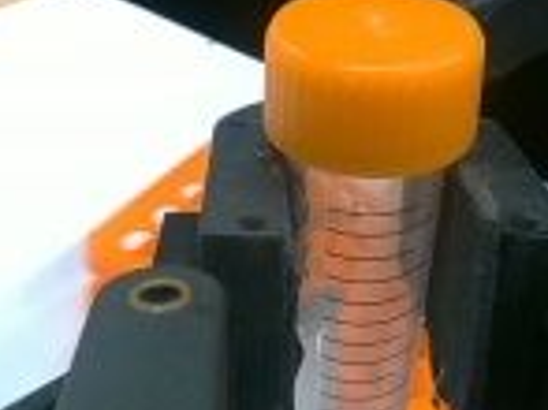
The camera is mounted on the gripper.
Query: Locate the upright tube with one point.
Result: (359,329)
